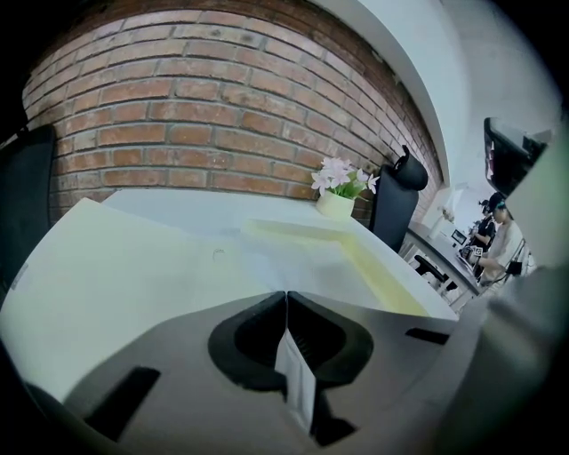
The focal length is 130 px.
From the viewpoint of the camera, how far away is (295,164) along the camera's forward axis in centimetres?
41.8

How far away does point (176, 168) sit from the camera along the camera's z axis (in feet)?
0.96

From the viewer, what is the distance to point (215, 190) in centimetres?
37.1

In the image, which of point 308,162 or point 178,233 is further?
point 308,162

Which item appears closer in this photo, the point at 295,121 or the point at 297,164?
the point at 295,121

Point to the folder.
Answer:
[107,266]

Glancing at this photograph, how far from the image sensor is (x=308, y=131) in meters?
0.37

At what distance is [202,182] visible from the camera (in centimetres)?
34.3

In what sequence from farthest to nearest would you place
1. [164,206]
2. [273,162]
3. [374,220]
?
[374,220], [273,162], [164,206]

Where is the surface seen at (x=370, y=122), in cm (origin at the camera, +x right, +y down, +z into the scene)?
(35.1, -42.5, 40.5)

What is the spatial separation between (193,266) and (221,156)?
0.30 metres

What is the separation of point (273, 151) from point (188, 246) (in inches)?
13.33

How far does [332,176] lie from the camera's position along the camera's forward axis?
1.163ft

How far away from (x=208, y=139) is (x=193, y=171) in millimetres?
97

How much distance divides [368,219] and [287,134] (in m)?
0.69

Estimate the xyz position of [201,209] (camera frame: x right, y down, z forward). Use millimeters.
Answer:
(-187, -40, 276)

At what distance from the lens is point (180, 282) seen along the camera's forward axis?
5.12 inches

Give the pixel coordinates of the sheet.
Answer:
[285,259]

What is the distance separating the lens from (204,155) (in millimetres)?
307
